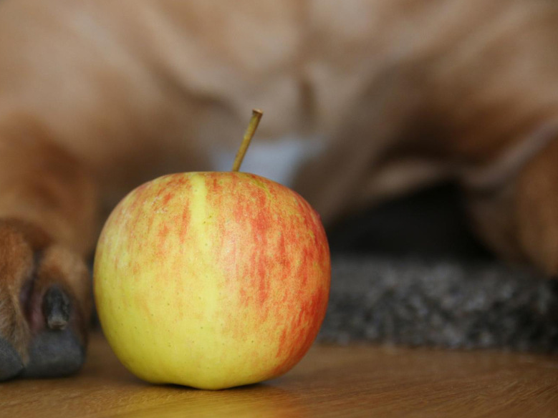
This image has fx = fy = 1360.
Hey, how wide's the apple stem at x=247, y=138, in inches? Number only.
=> 0.1
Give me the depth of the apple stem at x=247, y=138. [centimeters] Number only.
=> 43.2
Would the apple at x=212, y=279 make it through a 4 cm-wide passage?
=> Nope
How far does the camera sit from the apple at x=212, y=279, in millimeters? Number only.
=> 407
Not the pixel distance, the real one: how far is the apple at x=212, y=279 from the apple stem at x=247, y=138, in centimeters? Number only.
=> 5.2
